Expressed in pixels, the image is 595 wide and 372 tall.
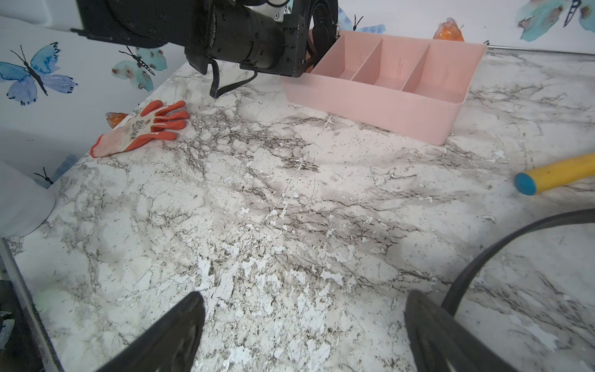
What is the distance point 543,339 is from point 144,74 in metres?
0.875

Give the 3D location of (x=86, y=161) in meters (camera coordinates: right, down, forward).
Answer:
(-0.493, -0.051, 0.482)

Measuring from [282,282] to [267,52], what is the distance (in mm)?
256

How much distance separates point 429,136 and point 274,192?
234mm

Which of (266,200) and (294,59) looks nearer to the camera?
(294,59)

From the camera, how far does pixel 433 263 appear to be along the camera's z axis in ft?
0.750

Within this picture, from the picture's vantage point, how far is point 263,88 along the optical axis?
46.1 cm

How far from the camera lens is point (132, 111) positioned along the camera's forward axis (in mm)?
543

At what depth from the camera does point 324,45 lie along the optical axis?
1.115ft

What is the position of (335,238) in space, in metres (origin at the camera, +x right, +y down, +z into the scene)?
(0.047, 0.064, 0.266)

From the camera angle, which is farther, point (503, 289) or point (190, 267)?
point (190, 267)

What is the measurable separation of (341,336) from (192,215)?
0.266 meters

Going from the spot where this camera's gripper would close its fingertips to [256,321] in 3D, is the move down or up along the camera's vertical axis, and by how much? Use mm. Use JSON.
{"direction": "down", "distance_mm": 97}

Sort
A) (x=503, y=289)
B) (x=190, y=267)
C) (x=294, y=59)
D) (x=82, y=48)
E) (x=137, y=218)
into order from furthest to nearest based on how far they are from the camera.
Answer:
(x=82, y=48), (x=137, y=218), (x=190, y=267), (x=294, y=59), (x=503, y=289)

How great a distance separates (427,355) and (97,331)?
395mm

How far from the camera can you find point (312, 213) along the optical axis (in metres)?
0.290

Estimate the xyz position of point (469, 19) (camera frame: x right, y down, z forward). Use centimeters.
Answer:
(31.6, -28.5, 38.5)

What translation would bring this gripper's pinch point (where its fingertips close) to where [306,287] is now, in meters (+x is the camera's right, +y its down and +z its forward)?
(0.009, 0.062, 0.150)

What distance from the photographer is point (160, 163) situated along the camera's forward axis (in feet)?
1.368

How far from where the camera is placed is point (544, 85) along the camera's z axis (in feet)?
1.006

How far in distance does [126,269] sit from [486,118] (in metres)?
0.574

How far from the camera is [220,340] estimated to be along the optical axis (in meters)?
0.239

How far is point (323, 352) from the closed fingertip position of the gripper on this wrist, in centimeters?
16.2

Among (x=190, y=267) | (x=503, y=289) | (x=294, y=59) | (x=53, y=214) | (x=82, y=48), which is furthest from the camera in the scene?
(x=82, y=48)

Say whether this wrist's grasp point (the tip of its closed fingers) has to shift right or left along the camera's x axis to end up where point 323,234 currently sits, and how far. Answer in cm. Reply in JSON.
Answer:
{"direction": "right", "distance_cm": 3.1}

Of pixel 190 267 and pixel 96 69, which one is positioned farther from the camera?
pixel 96 69

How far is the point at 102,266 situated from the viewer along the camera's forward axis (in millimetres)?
327
